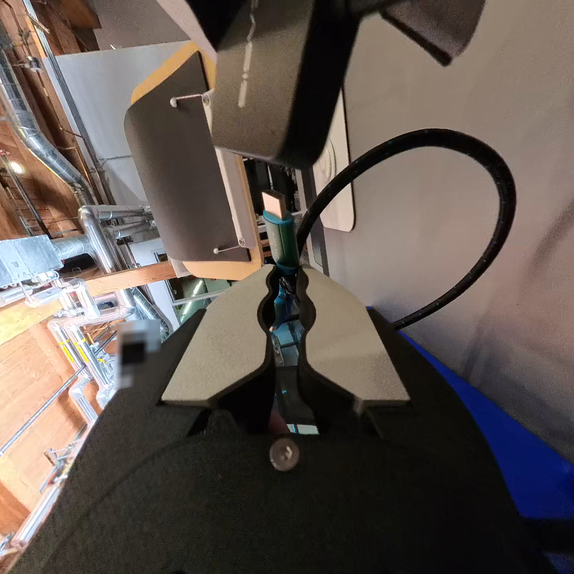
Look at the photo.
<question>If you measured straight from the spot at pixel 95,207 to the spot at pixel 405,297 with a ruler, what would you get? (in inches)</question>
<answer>139.6 inches.</answer>
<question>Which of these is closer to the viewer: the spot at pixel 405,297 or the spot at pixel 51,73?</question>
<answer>The spot at pixel 405,297.</answer>
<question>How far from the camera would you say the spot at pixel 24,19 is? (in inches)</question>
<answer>116.6 inches.</answer>
